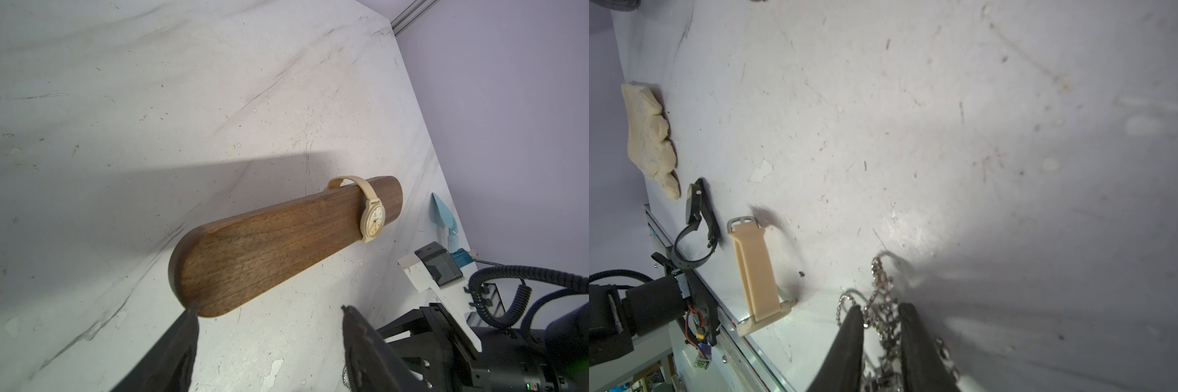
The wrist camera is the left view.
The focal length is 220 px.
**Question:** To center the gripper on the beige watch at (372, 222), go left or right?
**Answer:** Right

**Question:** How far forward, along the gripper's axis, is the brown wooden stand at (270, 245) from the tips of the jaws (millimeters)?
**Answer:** 55 millimeters

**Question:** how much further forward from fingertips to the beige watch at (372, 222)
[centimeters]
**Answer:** 11.1 centimeters

